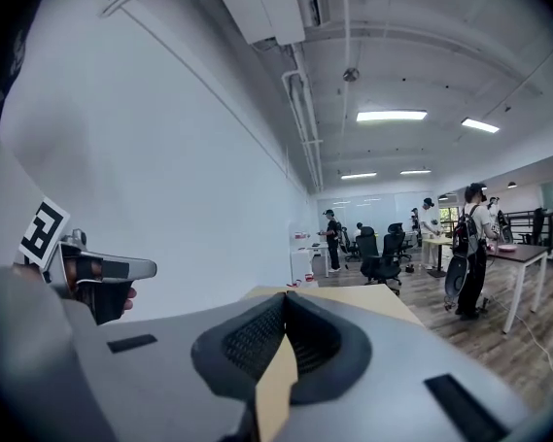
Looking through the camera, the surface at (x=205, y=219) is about 2.4 ft away.
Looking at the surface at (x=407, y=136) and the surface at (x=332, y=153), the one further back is the surface at (x=332, y=153).
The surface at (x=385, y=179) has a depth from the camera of 12.6 ft.
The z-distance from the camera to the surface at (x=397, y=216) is 12.2 ft.
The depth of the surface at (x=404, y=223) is 11.9 ft.
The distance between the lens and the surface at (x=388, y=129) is 8.8 ft.
